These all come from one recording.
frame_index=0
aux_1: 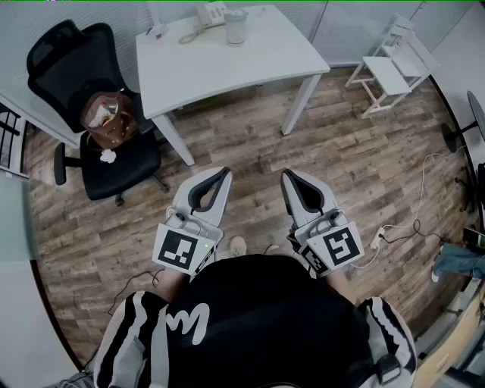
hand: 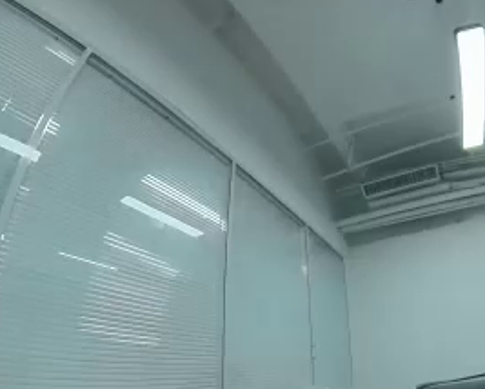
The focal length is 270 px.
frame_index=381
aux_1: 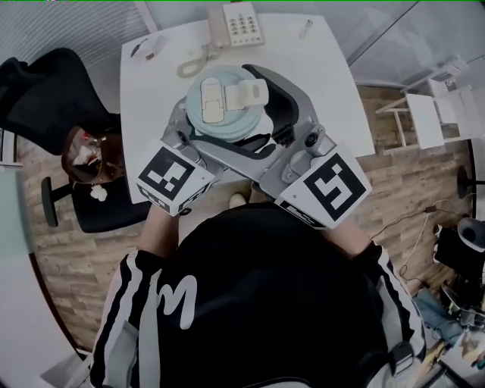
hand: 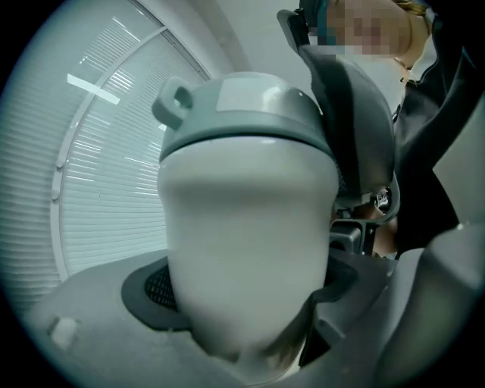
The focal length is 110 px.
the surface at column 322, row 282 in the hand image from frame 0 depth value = 2.57 m
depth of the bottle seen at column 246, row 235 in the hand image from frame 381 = 0.05 m
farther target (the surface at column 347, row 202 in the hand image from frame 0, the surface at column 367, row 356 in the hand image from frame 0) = the surface at column 347, row 202 in the hand image from frame 0
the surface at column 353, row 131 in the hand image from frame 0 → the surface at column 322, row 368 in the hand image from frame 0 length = 2.41 m
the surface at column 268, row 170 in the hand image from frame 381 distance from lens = 0.05 m
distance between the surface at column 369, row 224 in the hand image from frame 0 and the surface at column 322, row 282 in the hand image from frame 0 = 1.10 m
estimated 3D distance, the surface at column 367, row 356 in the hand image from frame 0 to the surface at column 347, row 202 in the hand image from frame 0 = 1.99 m
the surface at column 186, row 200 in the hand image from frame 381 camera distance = 0.06 m
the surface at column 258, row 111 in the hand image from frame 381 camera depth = 0.06 m
